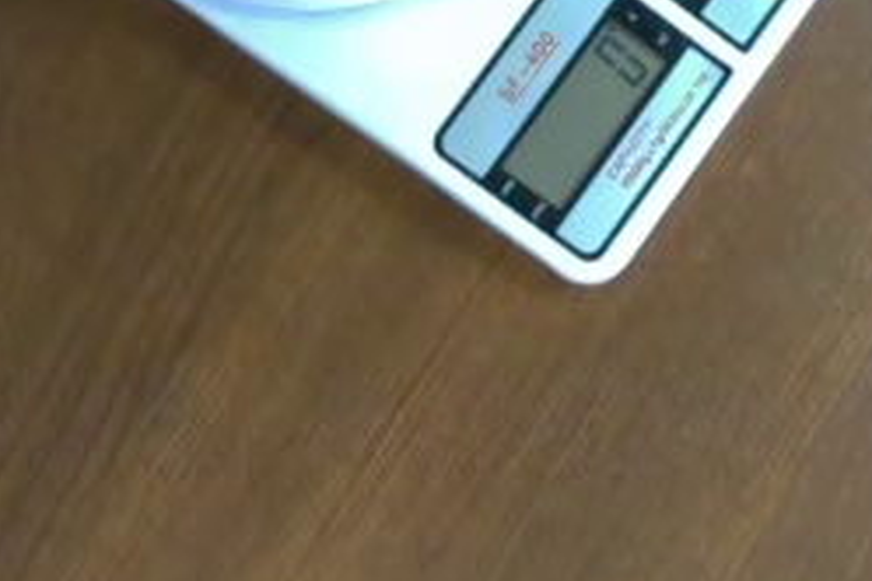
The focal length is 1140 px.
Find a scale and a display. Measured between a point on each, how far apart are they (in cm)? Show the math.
Scale: at (537, 29), depth ≈ 31.2 cm
Display: at (607, 82), depth ≈ 31.5 cm
Gap across the image ≈ 2.4 cm
Depth gap = 31.5 - 31.2 = 0.3 cm
Distance = sqrt(gap across the image^2 + depth gap^2) = sqrt(2.4^2 + 0.3^2) = 2.4 cm
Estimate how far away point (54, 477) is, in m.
0.322
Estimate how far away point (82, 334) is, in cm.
32.6
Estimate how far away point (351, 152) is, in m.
0.331
